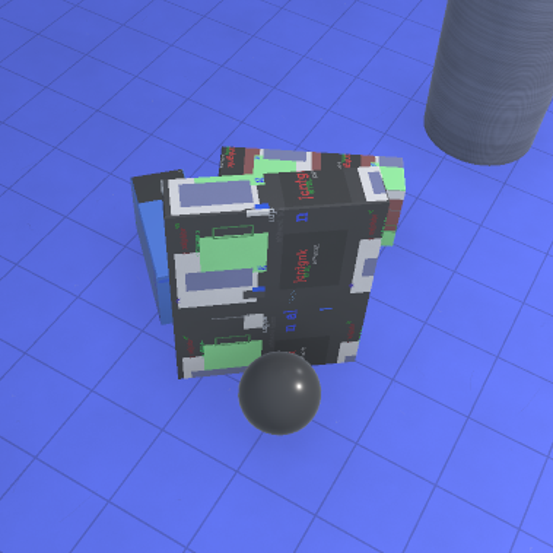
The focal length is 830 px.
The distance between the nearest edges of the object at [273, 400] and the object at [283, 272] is 0.6 centimeters.
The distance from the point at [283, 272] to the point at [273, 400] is 6.4 centimeters.
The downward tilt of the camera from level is 52 deg.
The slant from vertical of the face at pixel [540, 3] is 0 deg.
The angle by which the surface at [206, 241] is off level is 90 deg.
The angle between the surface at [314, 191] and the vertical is 90 deg.
